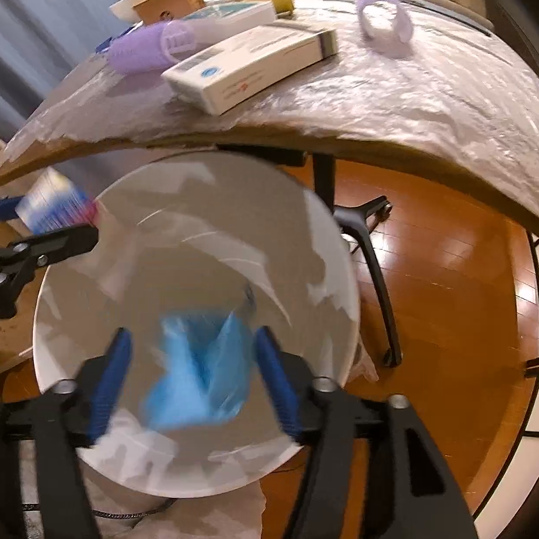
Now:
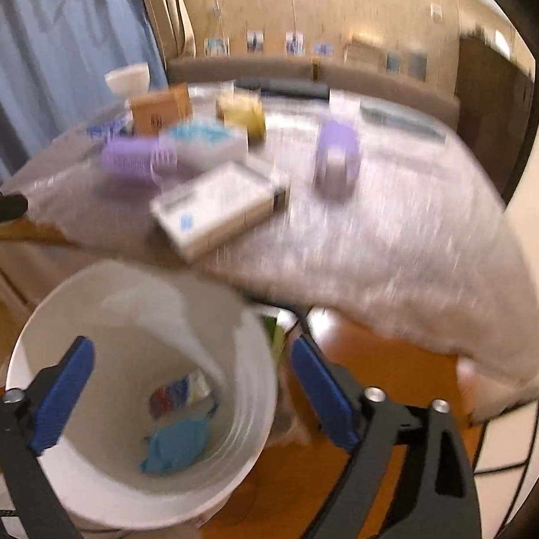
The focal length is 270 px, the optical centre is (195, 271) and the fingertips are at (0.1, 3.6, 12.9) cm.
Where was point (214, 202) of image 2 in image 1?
[242, 48]
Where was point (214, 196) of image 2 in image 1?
[242, 45]
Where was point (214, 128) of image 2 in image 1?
[233, 4]
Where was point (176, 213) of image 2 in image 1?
[195, 66]
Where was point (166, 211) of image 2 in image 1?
[182, 69]
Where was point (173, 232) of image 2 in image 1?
[193, 84]
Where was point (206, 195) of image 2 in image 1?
[231, 45]
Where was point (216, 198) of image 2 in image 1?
[243, 45]
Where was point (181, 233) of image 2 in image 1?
[204, 80]
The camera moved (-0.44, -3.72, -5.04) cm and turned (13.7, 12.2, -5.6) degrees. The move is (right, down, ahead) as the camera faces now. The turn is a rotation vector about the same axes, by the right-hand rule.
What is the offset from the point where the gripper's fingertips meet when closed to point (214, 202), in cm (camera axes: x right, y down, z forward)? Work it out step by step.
Same point in image 1: (242, 48)
Lens distortion: too large to triangulate
Depth by eye ≈ 18.0 cm
Right of the camera ≈ 1.4 cm
Down from the camera ≈ -4.7 cm
From the fingertips = (right, down, depth) - fingertips = (1.4, -4.7, 18.0) - (0.1, 3.6, 12.9) = (1.3, -8.3, 5.1) cm
If I closed now, would that point be between the fingertips? no
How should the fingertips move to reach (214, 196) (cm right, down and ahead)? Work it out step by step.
Same point in image 1: (242, 45)
Lens distortion: too large to triangulate
Depth by eye ≈ 18.5 cm
Right of the camera ≈ 1.4 cm
Down from the camera ≈ -5.3 cm
From the fingertips = (right, down, depth) - fingertips = (1.4, -5.3, 18.5) - (0.1, 3.6, 12.9) = (1.3, -8.9, 5.6) cm
If I closed now, would that point be between the fingertips? no
